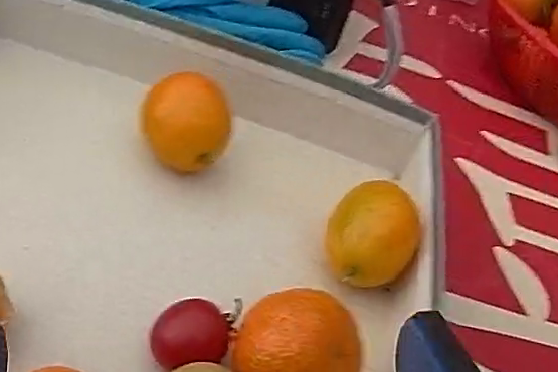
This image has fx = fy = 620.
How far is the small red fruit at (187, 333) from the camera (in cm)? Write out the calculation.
Physical span ~ 2.3 cm
Endpoints: (149, 340), (232, 325)
Span in pixels = sqrt((232 - 149)**2 + (340 - 325)**2) = 84 px
Depth = focal length * physical span / span in pixels = 620 * 2.3 / 84 = 17.0 cm
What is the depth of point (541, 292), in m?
0.23
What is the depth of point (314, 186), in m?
0.24
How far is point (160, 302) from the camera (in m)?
0.19
